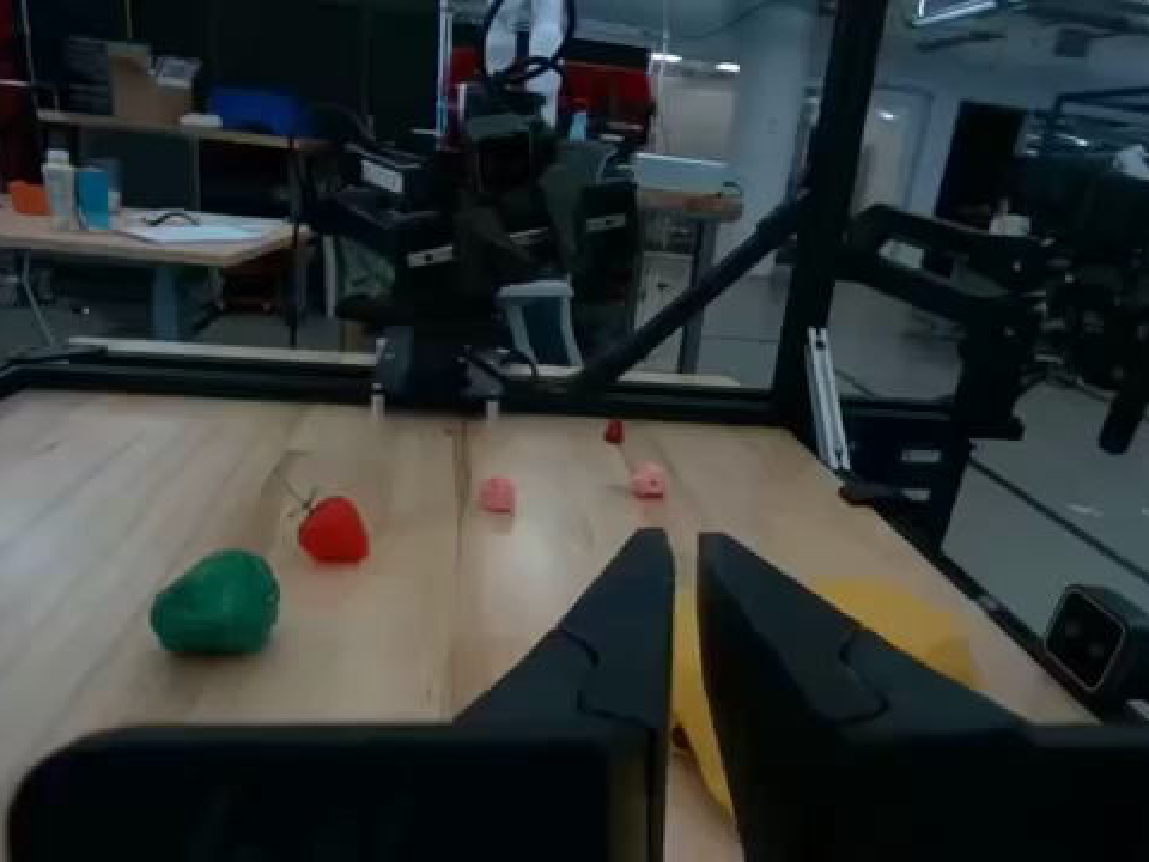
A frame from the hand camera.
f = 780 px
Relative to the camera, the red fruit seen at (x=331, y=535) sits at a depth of 0.464 metres.
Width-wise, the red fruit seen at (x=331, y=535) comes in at 0.037 metres.
